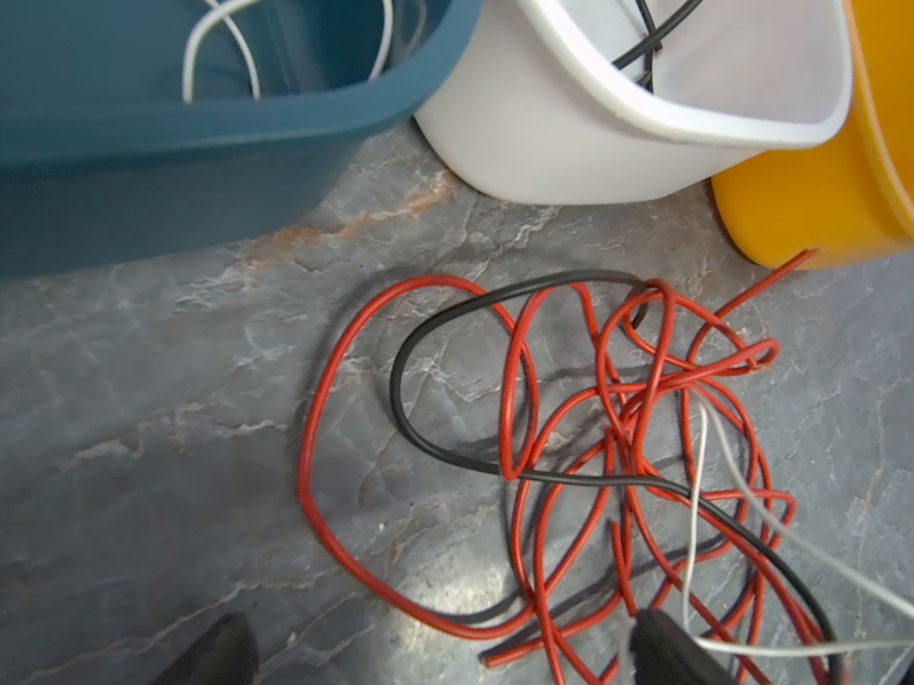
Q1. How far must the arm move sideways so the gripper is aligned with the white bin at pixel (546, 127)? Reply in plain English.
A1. Just about 3.0 centimeters right.

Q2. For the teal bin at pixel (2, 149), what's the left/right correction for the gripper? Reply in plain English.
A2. Just about 4.5 centimeters left.

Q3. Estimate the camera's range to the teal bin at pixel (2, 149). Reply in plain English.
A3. Looks like 4.6 centimeters.

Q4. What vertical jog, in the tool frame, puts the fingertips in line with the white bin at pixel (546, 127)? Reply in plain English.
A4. You'd move 9.3 centimeters up.

